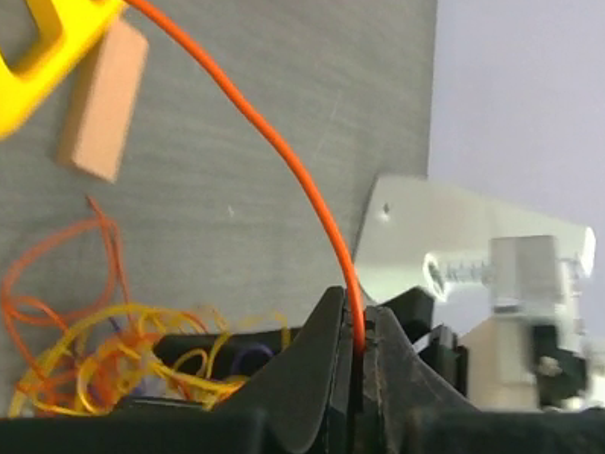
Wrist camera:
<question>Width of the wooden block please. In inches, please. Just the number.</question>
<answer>1</answer>
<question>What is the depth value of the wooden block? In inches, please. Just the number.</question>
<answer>12</answer>
